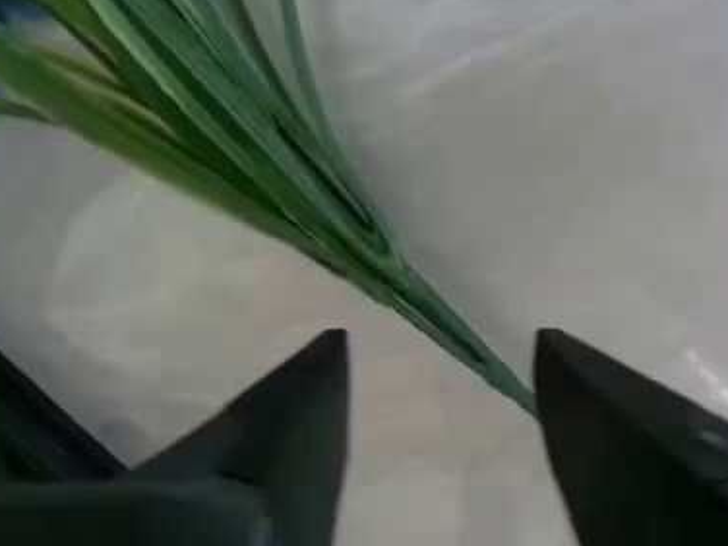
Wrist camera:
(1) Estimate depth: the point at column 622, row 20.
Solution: The point at column 622, row 20 sits about 14 centimetres away.
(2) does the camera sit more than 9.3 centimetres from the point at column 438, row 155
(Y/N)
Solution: Y
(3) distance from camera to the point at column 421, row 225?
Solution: I'd estimate 16 centimetres.
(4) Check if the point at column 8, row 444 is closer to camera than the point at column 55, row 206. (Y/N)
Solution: N
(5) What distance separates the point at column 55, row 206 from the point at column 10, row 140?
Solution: About 2 centimetres apart.
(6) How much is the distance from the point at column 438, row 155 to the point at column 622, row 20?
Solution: roughly 5 centimetres
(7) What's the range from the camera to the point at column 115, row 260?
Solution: It's 18 centimetres away.
